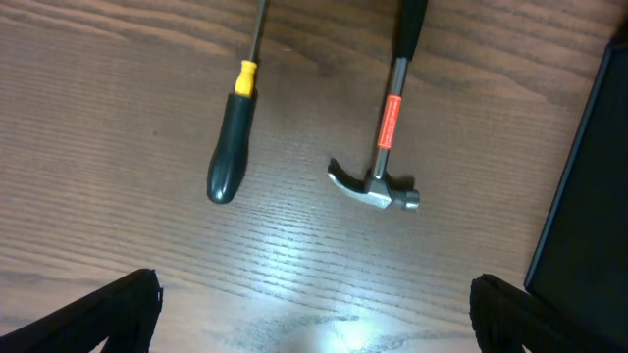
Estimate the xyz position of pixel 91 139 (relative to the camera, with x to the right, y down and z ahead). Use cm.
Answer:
(-16.8, -2.8, 23.5)

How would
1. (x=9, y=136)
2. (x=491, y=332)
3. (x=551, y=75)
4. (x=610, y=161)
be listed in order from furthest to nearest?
(x=9, y=136) → (x=551, y=75) → (x=610, y=161) → (x=491, y=332)

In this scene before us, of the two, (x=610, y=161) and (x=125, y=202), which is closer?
(x=610, y=161)

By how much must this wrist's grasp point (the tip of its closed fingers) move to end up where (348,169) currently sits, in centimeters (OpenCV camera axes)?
(2.4, -3.9, 13.8)

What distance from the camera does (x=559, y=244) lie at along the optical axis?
218 mm

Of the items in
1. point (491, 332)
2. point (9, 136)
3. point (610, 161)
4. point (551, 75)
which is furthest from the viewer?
point (9, 136)

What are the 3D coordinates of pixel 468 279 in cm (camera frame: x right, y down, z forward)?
(11.7, 7.9, 24.4)

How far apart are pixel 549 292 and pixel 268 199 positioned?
0.208 metres

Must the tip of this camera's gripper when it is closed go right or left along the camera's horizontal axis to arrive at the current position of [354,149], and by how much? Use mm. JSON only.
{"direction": "right", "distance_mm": 28}

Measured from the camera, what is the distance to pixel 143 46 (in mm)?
223

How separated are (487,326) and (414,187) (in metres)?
0.152

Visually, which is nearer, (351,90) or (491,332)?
(491,332)

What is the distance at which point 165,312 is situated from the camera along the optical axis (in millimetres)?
258

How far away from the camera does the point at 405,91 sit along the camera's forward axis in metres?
0.222

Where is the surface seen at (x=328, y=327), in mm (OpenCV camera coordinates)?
(9, 120, 255)

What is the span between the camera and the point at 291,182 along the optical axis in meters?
0.236

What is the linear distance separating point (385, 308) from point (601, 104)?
0.680 ft

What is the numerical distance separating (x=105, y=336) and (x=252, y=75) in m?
0.177

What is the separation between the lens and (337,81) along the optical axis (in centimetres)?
22.3

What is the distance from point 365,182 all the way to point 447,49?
0.107 m

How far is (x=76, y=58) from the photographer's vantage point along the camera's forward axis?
8.90 inches

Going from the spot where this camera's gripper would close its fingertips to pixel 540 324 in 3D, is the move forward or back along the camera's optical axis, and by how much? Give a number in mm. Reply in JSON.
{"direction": "back", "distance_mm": 28}

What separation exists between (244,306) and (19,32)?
0.849ft

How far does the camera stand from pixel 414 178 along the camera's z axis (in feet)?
0.763

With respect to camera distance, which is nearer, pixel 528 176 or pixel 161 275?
pixel 528 176

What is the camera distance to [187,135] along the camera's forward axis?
0.764 ft

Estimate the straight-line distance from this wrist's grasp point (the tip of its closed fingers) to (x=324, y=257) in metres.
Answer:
0.153
